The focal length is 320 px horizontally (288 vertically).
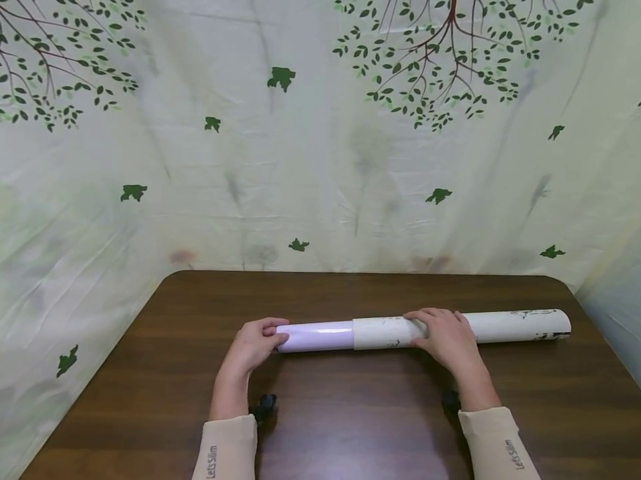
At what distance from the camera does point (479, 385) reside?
0.438 metres

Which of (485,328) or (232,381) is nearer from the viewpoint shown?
(232,381)

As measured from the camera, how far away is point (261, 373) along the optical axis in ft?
1.978

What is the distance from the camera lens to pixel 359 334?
598 millimetres

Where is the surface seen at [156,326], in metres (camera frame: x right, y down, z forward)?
(-0.337, 0.199, 0.709)

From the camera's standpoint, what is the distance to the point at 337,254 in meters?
0.782

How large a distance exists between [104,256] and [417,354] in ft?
2.076

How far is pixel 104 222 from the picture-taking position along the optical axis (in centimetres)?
65.3

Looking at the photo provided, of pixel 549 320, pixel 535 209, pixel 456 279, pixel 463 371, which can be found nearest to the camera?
pixel 463 371

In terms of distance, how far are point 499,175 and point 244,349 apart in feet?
1.907

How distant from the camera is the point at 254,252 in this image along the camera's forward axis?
80.3 centimetres

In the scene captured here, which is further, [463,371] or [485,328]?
[485,328]

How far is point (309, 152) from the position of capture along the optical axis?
604 mm

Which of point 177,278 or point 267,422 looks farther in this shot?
point 177,278

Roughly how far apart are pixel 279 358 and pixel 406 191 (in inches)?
17.27

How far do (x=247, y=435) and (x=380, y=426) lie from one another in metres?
0.211

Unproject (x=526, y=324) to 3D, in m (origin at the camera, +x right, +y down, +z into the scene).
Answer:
(0.395, 0.180, 0.573)

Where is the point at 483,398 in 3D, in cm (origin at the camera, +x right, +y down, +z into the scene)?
(22.9, 25.0, 42.8)

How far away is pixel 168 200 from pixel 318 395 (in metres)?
0.523

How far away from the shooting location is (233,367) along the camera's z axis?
494 millimetres

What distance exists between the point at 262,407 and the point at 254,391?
70mm

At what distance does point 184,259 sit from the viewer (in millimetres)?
851

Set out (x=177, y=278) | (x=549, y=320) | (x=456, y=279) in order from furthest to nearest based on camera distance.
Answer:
1. (x=177, y=278)
2. (x=456, y=279)
3. (x=549, y=320)
